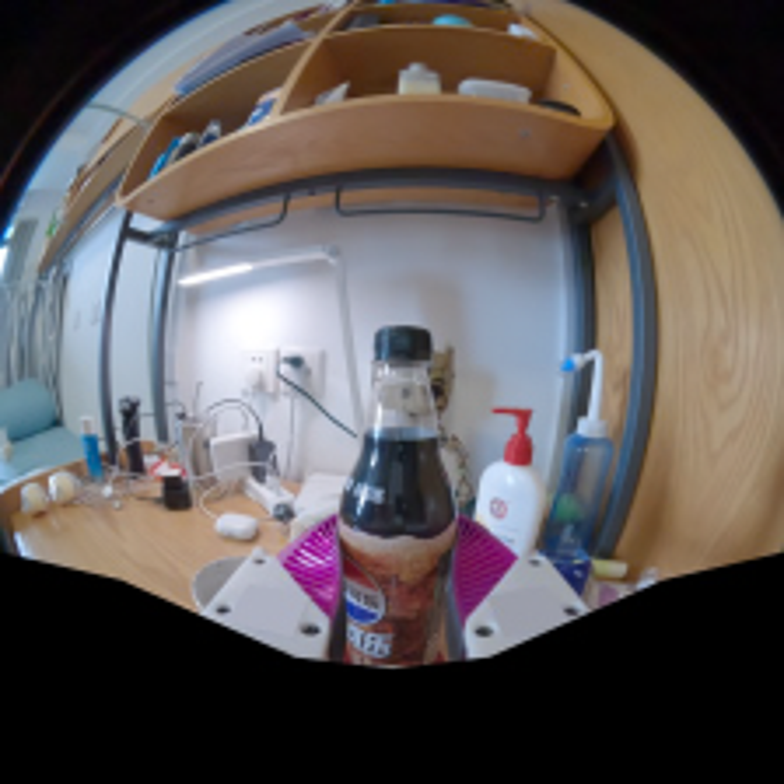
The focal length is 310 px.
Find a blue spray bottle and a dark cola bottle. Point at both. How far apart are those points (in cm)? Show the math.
Blue spray bottle: pixel (568, 533), depth ≈ 32.4 cm
Dark cola bottle: pixel (397, 519), depth ≈ 9.8 cm
Offset across the image ≈ 27.4 cm
Depth offset = 32.4 - 9.8 = 22.6 cm
Total distance = √(offset across the image² + depth offset²) = √(27.4² + 22.6²) = 35.5 cm
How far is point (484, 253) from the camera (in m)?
0.479
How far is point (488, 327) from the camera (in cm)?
49.5
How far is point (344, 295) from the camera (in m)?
0.444
